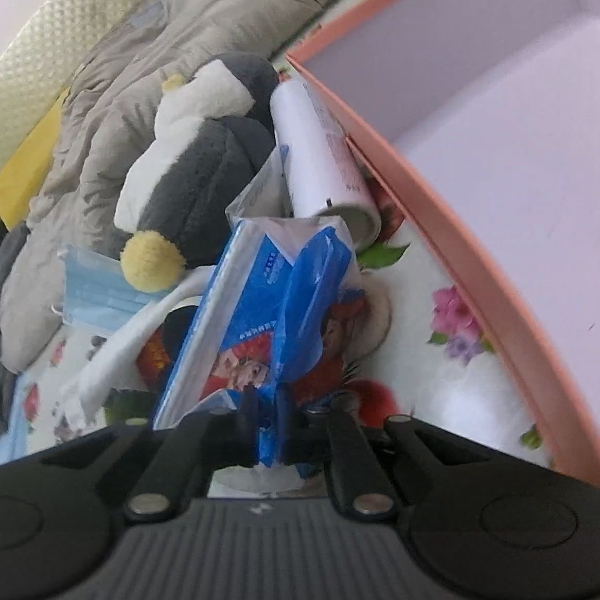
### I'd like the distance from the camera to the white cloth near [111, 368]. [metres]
0.287 metres

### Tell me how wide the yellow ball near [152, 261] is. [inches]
2.0 inches

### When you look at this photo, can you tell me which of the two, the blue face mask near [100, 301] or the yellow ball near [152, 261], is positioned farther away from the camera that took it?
the blue face mask

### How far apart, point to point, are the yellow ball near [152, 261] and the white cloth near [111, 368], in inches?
3.6 inches

